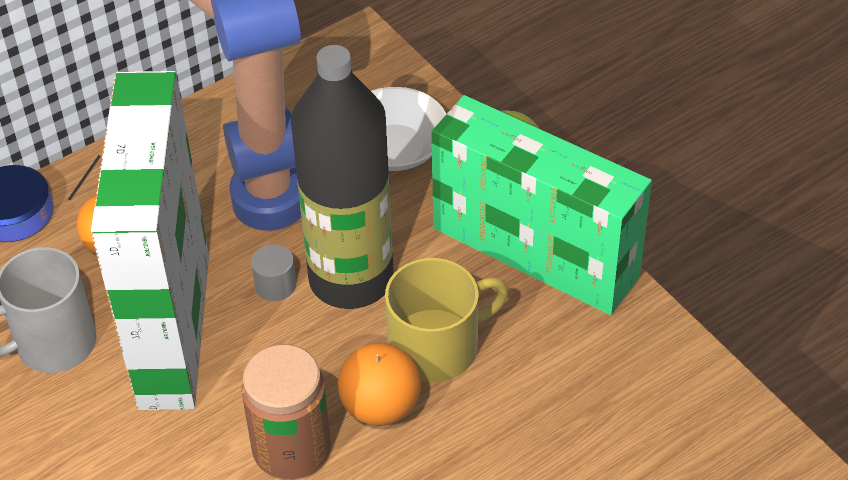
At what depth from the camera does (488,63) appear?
315.1cm

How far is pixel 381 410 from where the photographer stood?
1.576 m

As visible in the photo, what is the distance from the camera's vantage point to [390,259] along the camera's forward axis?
1.703 metres

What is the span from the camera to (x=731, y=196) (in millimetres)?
2930

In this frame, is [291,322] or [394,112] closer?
[291,322]

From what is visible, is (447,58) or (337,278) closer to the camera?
(337,278)

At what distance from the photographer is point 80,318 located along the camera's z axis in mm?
1639

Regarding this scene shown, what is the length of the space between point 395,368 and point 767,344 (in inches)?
50.62

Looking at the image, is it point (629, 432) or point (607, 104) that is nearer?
point (629, 432)

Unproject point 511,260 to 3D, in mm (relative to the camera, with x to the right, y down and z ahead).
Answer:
(90, 21, 1737)

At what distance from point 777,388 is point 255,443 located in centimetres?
132.3

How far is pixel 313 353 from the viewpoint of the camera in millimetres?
1679

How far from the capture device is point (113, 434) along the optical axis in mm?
1621

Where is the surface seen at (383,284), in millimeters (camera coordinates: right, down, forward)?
(-41, 45, 1710)

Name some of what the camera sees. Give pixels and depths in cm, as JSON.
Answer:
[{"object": "cylinder", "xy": [273, 272], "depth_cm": 169.5}, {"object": "mug", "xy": [436, 306], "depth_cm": 170.2}]

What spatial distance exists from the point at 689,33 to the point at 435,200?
157.1 cm

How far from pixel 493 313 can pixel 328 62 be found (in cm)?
33.0

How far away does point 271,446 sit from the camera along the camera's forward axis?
5.052ft
